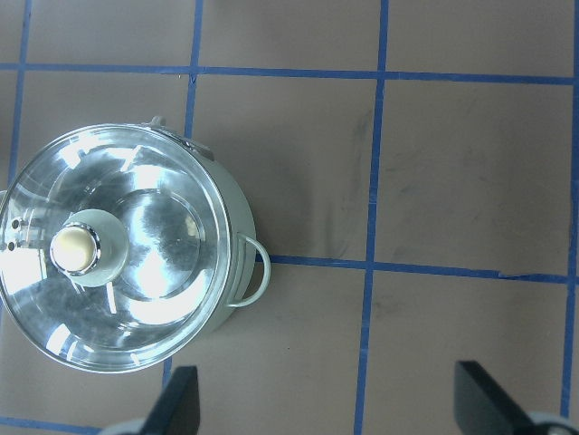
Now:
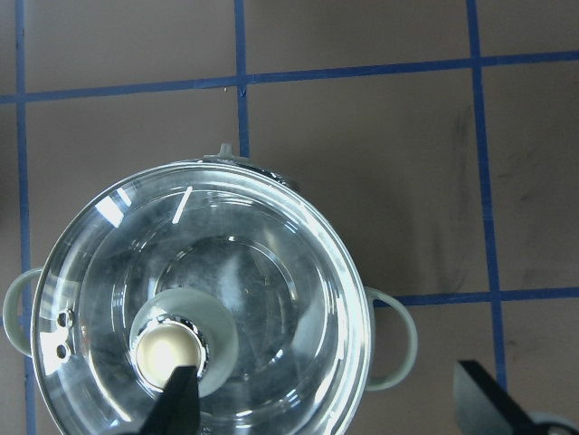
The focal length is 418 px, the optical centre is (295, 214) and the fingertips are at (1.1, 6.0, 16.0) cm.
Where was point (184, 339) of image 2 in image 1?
[86, 241]
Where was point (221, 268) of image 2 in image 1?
[151, 214]
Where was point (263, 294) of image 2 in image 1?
[180, 237]
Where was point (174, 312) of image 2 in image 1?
[87, 222]
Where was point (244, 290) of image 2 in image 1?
[166, 232]
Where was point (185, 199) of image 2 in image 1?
[124, 155]
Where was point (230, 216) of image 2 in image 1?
[161, 174]
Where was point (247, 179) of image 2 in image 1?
[166, 144]
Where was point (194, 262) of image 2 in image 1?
[130, 207]
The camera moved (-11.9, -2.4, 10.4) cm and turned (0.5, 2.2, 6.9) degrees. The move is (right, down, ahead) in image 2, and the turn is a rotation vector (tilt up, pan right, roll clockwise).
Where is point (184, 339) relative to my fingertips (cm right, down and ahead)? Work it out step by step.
Match in image 1: (86, 241)
Lens distortion: small
Corrected for the turn = (86, 241) rotated by (-0.5, -2.2, -6.9) degrees = (71, 272)
Disparity in x = 71 − 184 = -113 px
Pixels from centre = 71 − 295 = -224 px
Depth = (focal length × move right − pixels from centre × move ahead) ÷ disparity = (418 × (-11.9) − (-224) × 10.4) ÷ (-113) = (-4974.2 − (-2329.6)) ÷ (-113) = -2644.6 ÷ (-113) = 23.4 cm
Right of the camera = (x − centre x) × depth ÷ focal length = (184 − 295) × 23.4 ÷ 418 = -6.2 cm
Down from the camera = (y − centre y) × depth ÷ focal length = (339 − 214) × 23.4 ÷ 418 = 7.0 cm
From the fingertips = (right, down, depth) − fingertips = (-6.2, 7.0, 23.4) − (1.1, 6.0, 16.0) = (-7.3, 1.0, 7.4) cm
Would closing now pinch that exact spot? no
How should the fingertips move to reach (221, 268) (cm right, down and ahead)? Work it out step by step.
Match in image 1: (151, 214)
Lens distortion: small
Corrected for the turn = (151, 214) rotated by (-0.5, -2.2, -6.9) degrees = (134, 236)
Disparity in x = 134 − 221 = -87 px
Pixels from centre = 134 − 295 = -161 px
Depth = (focal length × move right − pixels from centre × move ahead) ÷ disparity = (418 × (-11.9) − (-161) × 10.4) ÷ (-87) = (-4974.2 − (-1674.4)) ÷ (-87) = -3299.8 ÷ (-87) = 37.9 cm
Right of the camera = (x − centre x) × depth ÷ focal length = (221 − 295) × 37.9 ÷ 418 = -6.7 cm
Down from the camera = (y − centre y) × depth ÷ focal length = (268 − 214) × 37.9 ÷ 418 = 4.9 cm
From the fingertips = (right, down, depth) − fingertips = (-6.7, 4.9, 37.9) − (1.1, 6.0, 16.0) = (-7.8, -1.1, 21.9) cm
Would closing now pinch that exact spot? no
